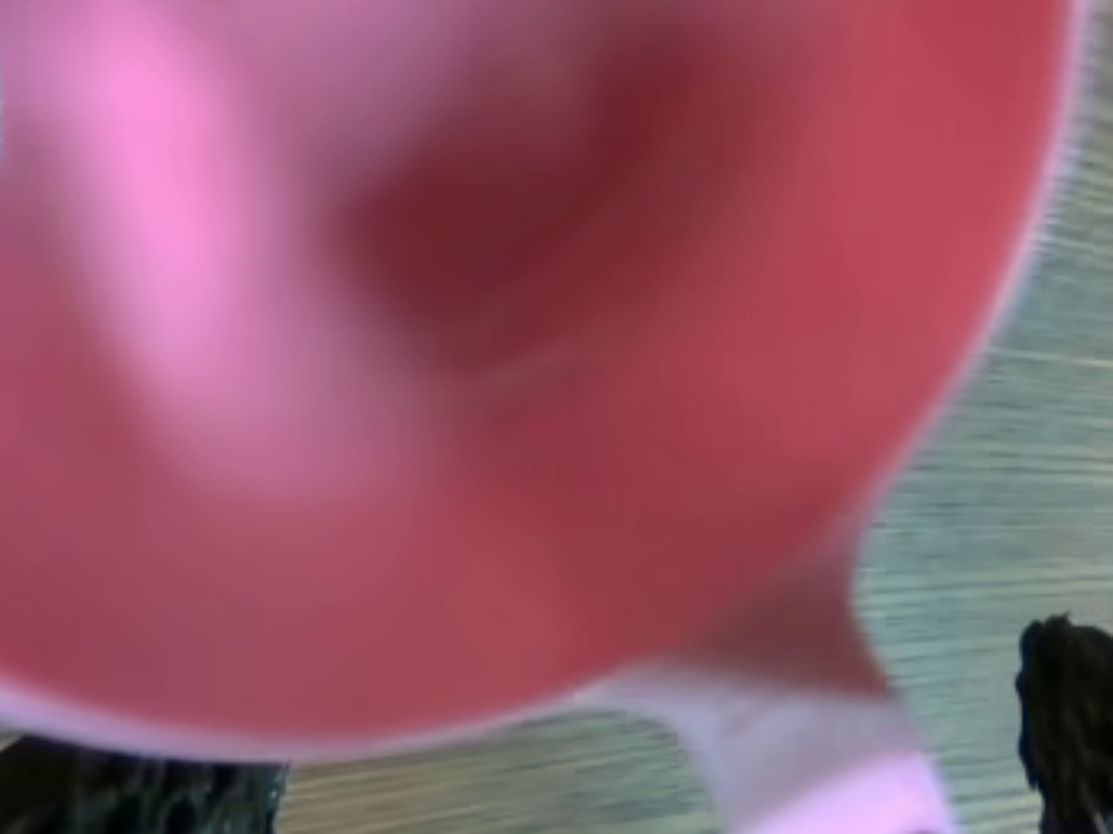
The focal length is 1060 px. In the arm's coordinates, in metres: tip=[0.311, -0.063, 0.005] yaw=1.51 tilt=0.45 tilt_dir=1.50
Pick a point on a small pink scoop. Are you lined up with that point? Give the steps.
Small pink scoop: at (348, 115)
Where the gripper would land: (587, 536)
Error right in the picture ~ -0.019 m
Error up in the picture ~ 0.049 m
Picture right, in the arm's axes = (cos(yaw), sin(yaw)) = (cos(1.51), sin(1.51)) = (0.061, 0.998)
Picture up, in the arm's axes = (-sin(yaw), cos(yaw)) = (-0.998, 0.061)
Move = error right * picture right + error up * picture up = -0.019 * (0.061, 0.998) + 0.049 * (-0.998, 0.061) = (-0.050, -0.016) m
Target = tip + move = (0.311, -0.063) + (-0.050, -0.016) = (0.261, -0.079) m
Distance to move = sqrt((-0.050)**2 + (-0.016)**2) = 0.052 m
Lined up (within 0.02 m)? 0.052 >= 0.02, so no
